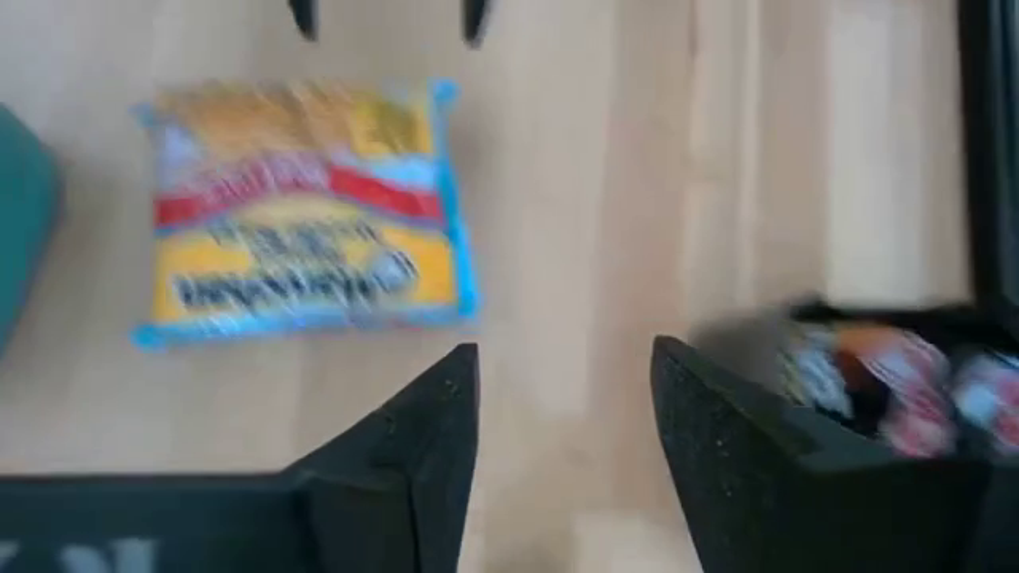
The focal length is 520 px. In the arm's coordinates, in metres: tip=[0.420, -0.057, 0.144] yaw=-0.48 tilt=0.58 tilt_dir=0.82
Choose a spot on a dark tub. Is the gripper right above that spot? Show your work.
Dark tub: at (892, 398)
Spot straight below the gripper: (475, 384)
Error right in the picture ~ 0.133 m
Error up in the picture ~ -0.006 m
Picture right, in the arm's axes = (cos(yaw), sin(yaw)) = (cos(-0.48), sin(-0.48)) = (0.887, -0.462)
Picture up, in the arm's axes = (-sin(yaw), cos(yaw)) = (0.462, 0.887)
Move = error right * picture right + error up * picture up = 0.133 * (0.887, -0.462) + (-0.006) * (0.462, 0.887) = (0.115, -0.067) m
New position = tip + move = (0.420, -0.057) + (0.115, -0.067) = (0.535, -0.124) m
Length of the move = sqrt(0.115**2 + (-0.067)**2) = 0.133 m
Lined up (within 0.02 m)? 0.133 >= 0.02, so no
